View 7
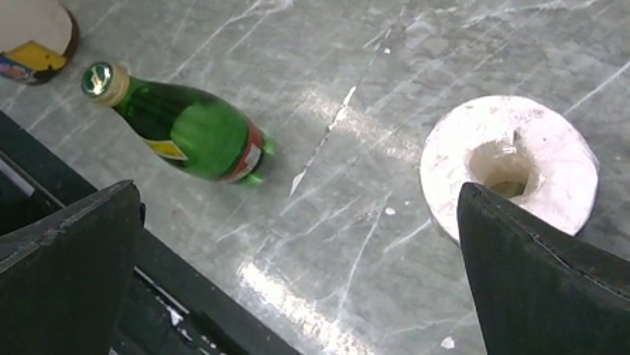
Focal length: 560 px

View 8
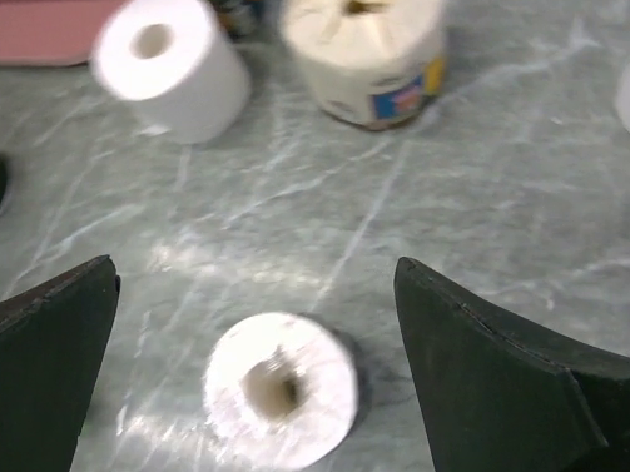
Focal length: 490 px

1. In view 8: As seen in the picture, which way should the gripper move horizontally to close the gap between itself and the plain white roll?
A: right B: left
B
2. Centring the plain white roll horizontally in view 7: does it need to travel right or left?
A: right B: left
B
